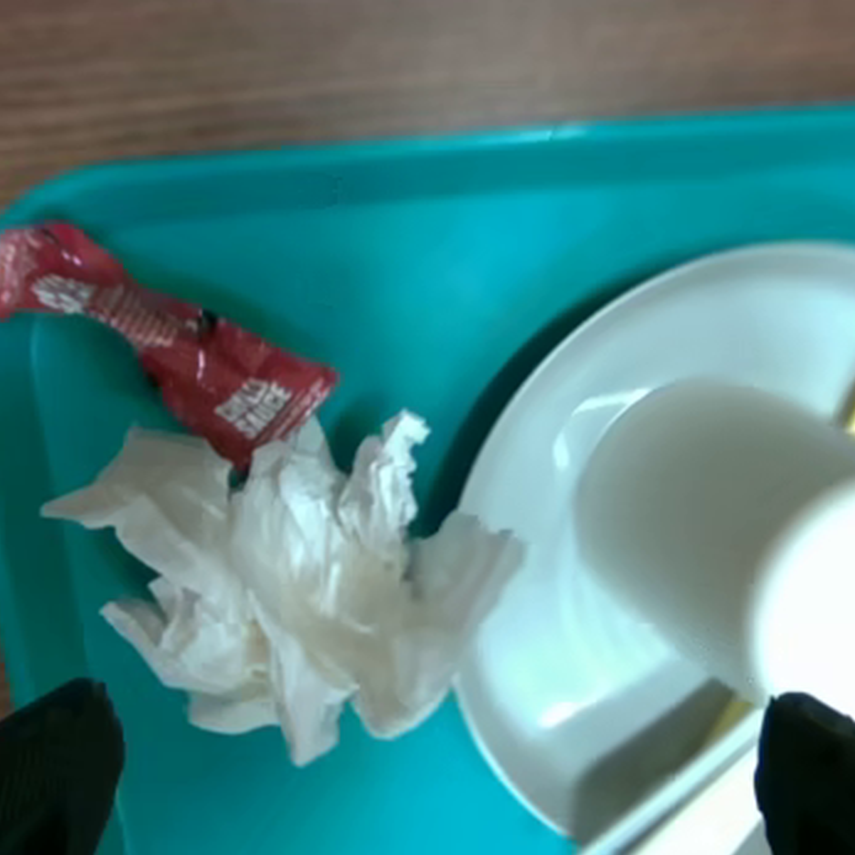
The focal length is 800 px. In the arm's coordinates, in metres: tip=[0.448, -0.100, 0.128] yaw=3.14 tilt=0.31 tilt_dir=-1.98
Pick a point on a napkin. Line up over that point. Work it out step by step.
Napkin: at (316, 612)
Spot straight below the gripper: (385, 510)
Gap right in the image ≈ -0.016 m
Gap up in the image ≈ -0.022 m
Image right, in the arm's axes = (cos(yaw), sin(yaw)) = (cos(3.14), sin(3.14)) = (-1.000, 0.002)
Image up, in the arm's axes = (-sin(yaw), cos(yaw)) = (-0.002, -1.000)
Move = gap right × image right + gap up × image up = -0.016 × (-1.000, 0.002) + (-0.022) × (-0.002, -1.000) = (0.016, 0.022) m
Target = tip + move = (0.448, -0.100) + (0.016, 0.022) = (0.464, -0.078) m
Length of the move = √(0.016² + 0.022²) = 0.027 m
Already lined up (within 0.02 m)? 0.027 ≥ 0.02, so no
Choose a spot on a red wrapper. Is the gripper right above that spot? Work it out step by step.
Red wrapper: at (245, 388)
Spot straight below the gripper: (385, 510)
Gap right in the image ≈ -0.034 m
Gap up in the image ≈ 0.027 m
Image right, in the arm's axes = (cos(yaw), sin(yaw)) = (cos(3.14), sin(3.14)) = (-1.000, 0.002)
Image up, in the arm's axes = (-sin(yaw), cos(yaw)) = (-0.002, -1.000)
Move = gap right × image right + gap up × image up = -0.034 × (-1.000, 0.002) + 0.027 × (-0.002, -1.000) = (0.034, -0.027) m
Target = tip + move = (0.448, -0.100) + (0.034, -0.027) = (0.482, -0.127) m
Length of the move = √(0.034² + (-0.027)²) = 0.043 m
Lined up (within 0.02 m)? 0.043 ≥ 0.02, so no
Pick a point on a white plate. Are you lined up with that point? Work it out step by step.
White plate: at (590, 705)
Spot straight below the gripper: (385, 510)
Gap right in the image ≈ 0.062 m
Gap up in the image ≈ -0.069 m
Image right, in the arm's axes = (cos(yaw), sin(yaw)) = (cos(3.14), sin(3.14)) = (-1.000, 0.002)
Image up, in the arm's axes = (-sin(yaw), cos(yaw)) = (-0.002, -1.000)
Move = gap right × image right + gap up × image up = 0.062 × (-1.000, 0.002) + (-0.069) × (-0.002, -1.000) = (-0.062, 0.069) m
Target = tip + move = (0.448, -0.100) + (-0.062, 0.069) = (0.386, -0.031) m
Length of the move = √((-0.062)² + 0.069²) = 0.093 m
Lined up (within 0.02 m)? 0.093 ≥ 0.02, so no
